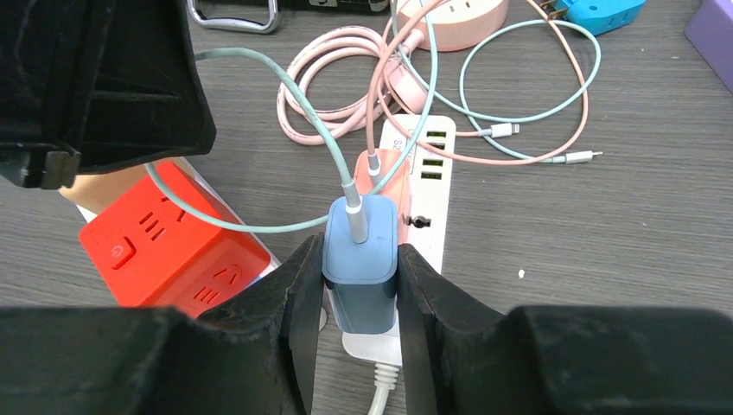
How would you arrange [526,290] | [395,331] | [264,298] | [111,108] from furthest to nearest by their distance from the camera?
[526,290]
[395,331]
[111,108]
[264,298]

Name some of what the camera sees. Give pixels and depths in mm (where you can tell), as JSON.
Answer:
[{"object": "light-blue charger plug", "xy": [360, 251], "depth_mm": 134}, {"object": "white power strip", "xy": [427, 185], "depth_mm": 231}, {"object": "teal cable", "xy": [301, 98]}, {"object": "pink charger", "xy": [394, 184]}]

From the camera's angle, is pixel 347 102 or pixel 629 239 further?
pixel 347 102

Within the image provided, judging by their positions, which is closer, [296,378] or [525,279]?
[296,378]

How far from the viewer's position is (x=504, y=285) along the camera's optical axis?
22.8cm

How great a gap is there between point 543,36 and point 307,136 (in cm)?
20.8

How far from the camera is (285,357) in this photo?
81mm

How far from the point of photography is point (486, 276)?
0.762 feet

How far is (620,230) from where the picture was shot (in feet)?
0.754

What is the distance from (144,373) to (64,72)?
86 millimetres

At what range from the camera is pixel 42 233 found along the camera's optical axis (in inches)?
12.00

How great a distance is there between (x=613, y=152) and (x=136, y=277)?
0.293 metres

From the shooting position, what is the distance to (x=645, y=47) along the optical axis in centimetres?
28.3

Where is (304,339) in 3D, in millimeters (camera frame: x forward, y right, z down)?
(102, -18, 36)

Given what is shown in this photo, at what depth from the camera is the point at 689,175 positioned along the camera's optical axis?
0.777 ft

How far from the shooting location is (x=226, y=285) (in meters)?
0.206

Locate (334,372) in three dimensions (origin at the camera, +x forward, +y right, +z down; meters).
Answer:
(0.224, -0.020, 0.098)

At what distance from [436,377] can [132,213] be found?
179 millimetres
